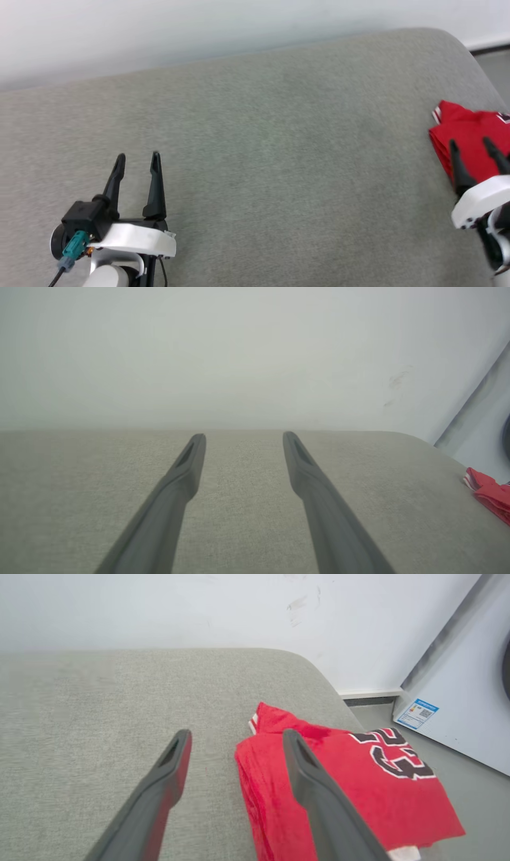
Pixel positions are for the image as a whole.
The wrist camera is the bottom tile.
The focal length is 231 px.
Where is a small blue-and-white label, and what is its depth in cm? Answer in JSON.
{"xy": [417, 714], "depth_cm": 76.5}
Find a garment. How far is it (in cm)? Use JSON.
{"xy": [383, 802], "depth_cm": 19.9}
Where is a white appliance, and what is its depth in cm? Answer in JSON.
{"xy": [468, 712], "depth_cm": 68.3}
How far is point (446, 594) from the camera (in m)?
0.609
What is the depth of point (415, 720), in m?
0.778
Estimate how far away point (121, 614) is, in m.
0.496
